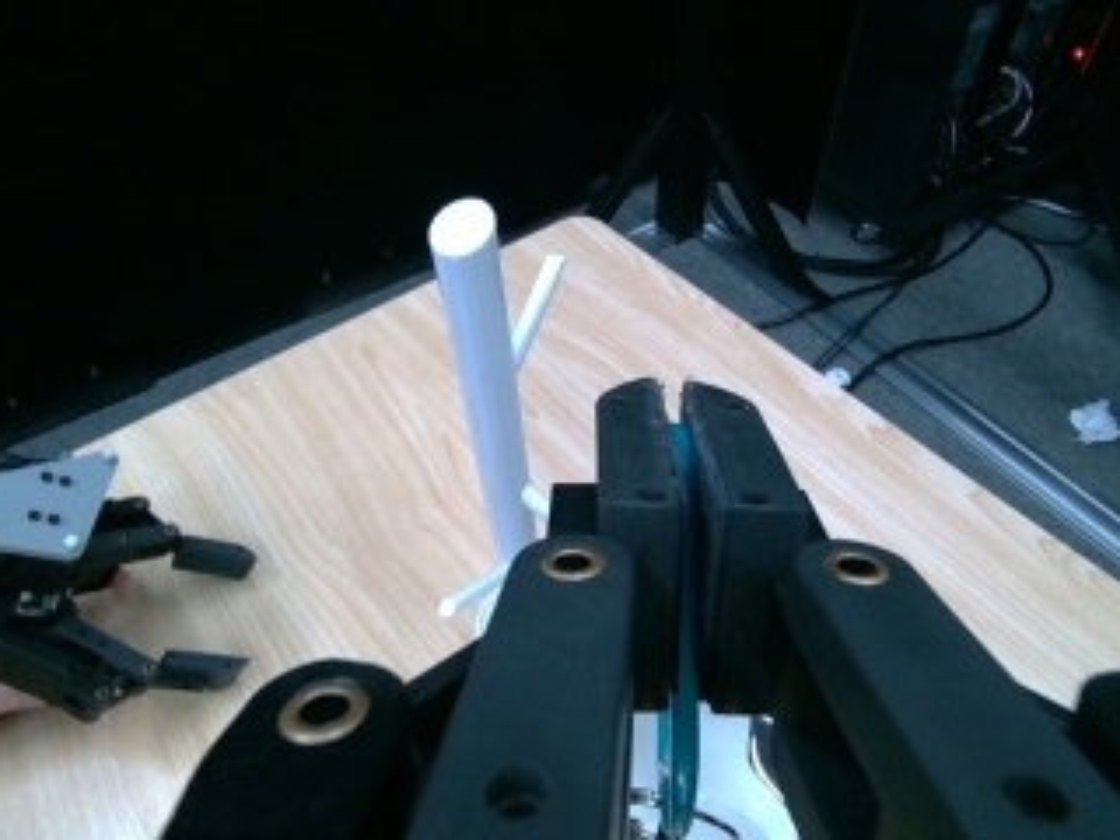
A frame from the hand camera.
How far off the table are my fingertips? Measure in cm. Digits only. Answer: 29.4
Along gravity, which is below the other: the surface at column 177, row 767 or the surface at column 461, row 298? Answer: surface at column 177, row 767
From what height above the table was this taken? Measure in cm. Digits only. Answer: 38.3
